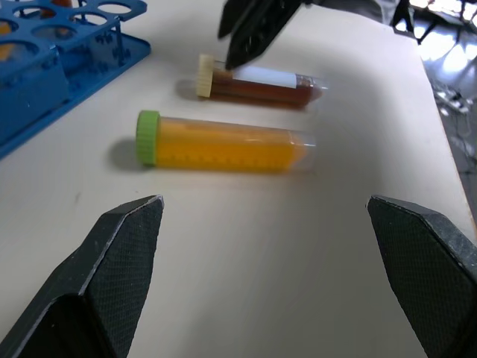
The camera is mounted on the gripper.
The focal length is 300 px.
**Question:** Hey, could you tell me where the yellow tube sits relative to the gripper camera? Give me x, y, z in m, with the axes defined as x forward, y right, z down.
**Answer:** (0.184, -0.038, -0.023)

